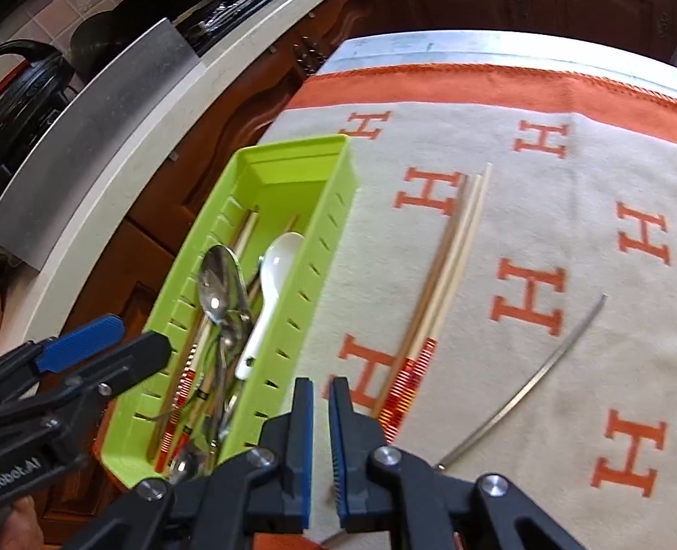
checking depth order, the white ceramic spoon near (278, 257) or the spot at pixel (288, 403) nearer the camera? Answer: spot at pixel (288, 403)
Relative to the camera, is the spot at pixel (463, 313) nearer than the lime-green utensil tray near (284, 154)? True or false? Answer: true
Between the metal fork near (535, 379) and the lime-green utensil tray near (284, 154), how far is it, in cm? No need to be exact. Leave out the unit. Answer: 26
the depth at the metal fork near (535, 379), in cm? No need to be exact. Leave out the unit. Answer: 17
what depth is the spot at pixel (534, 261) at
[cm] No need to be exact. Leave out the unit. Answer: 20
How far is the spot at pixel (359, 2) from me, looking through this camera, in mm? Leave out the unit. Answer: 599
